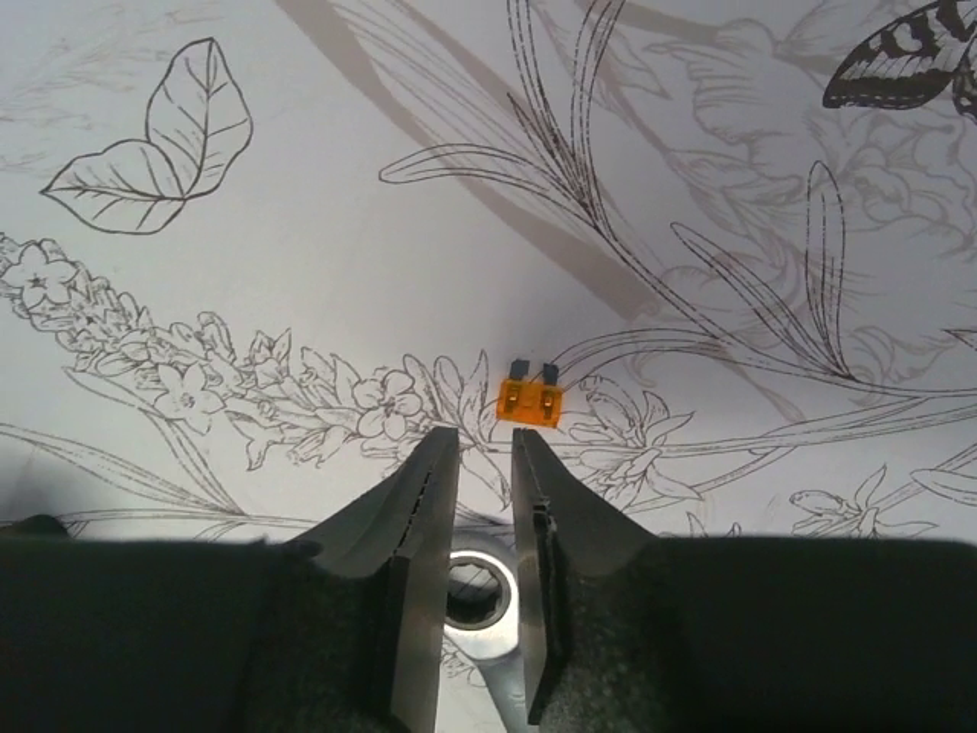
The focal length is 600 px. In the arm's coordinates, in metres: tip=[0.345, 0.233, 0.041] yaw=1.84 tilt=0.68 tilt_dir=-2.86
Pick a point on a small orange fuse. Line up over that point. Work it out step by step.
Small orange fuse: pixel (530, 403)
Where the gripper would land: (476, 408)
Offset right in the image ≈ 0.016 m
Offset up in the image ≈ 0.002 m
Image right, in the arm's axes = (cos(yaw), sin(yaw)) = (cos(1.84), sin(1.84)) = (-0.266, 0.964)
Image up, in the arm's axes = (-sin(yaw), cos(yaw)) = (-0.964, -0.266)
Move = offset right * image right + offset up * image up = 0.016 * (-0.266, 0.964) + 0.002 * (-0.964, -0.266) = (-0.006, 0.015) m
Goal = tip + move = (0.345, 0.233) + (-0.006, 0.015) = (0.339, 0.248) m
Length of the move = sqrt((-0.006)^2 + 0.015^2) = 0.016 m
Lined up already (within 0.02 m)? 0.016 < 0.02, so yes
